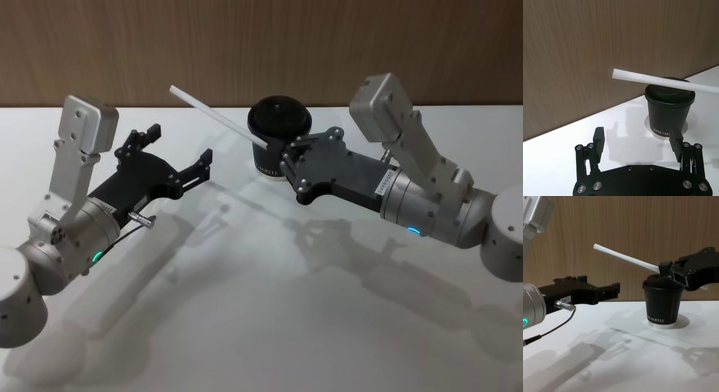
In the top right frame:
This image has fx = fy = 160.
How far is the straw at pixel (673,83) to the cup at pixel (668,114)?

11 cm.

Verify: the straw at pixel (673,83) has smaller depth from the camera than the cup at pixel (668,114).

Yes.

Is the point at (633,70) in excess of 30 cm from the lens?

Yes.

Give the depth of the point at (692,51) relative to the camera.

49 cm.

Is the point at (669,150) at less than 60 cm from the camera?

Yes.

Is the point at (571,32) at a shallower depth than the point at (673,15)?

Yes.

